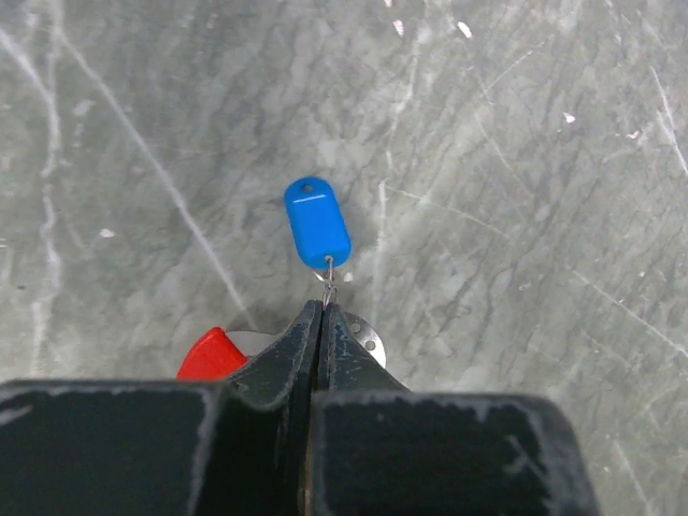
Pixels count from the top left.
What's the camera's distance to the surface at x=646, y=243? It's roughly 21.4 centimetres from the lens.
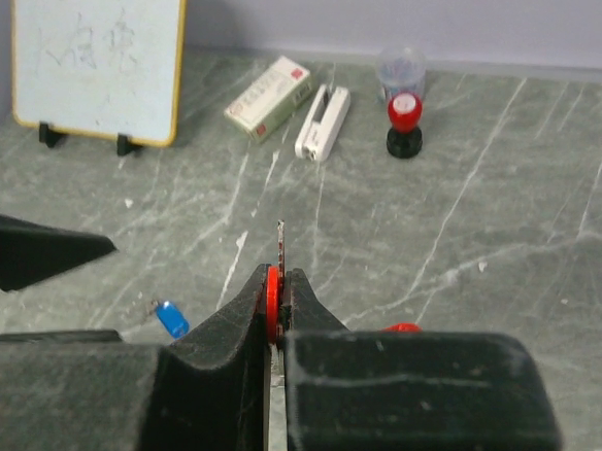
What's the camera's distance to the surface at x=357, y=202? It's roughly 46.7 centimetres from the lens.
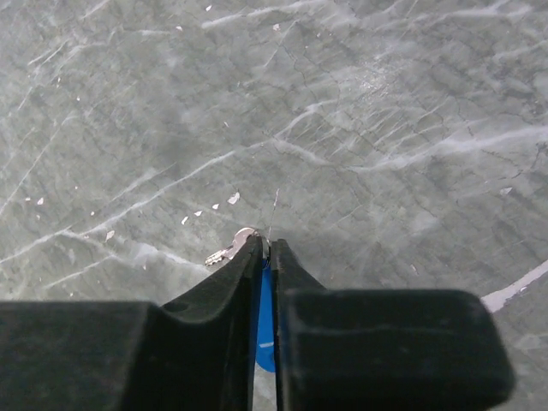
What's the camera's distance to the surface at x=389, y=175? It's roughly 14.1 centimetres from the lens.
